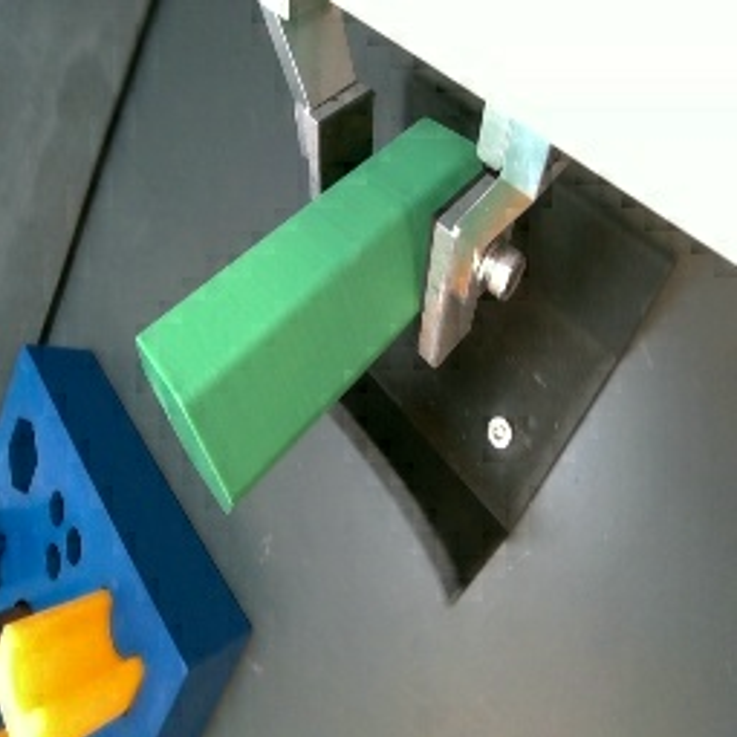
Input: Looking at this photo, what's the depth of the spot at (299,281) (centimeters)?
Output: 11.5 centimeters.
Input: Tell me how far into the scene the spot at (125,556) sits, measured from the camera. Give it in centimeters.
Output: 25.6 centimeters.
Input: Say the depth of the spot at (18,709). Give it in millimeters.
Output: 214 millimeters.
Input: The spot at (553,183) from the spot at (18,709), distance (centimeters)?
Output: 29.9 centimeters.
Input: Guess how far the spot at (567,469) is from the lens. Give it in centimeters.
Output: 19.4 centimeters.
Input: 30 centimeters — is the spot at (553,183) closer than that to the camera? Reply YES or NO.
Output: YES.
